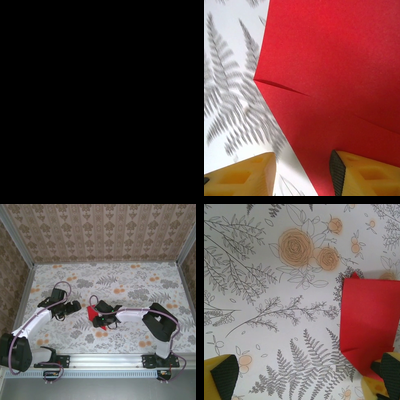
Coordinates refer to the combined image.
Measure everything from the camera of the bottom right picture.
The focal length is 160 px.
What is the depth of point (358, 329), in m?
0.218
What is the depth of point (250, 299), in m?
0.159
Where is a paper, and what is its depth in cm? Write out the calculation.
Location: (371, 320)
Edge pixels: (356, 368), (377, 279)
Size in the image = √((377 − 356)² + (368 − 279)²) = 91 px
Real size ≈ 12.9 cm
Depth = focal length × real size ÷ size in the image = 160 × 12.9 ÷ 91 = 22.7 cm
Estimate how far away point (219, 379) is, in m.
0.077
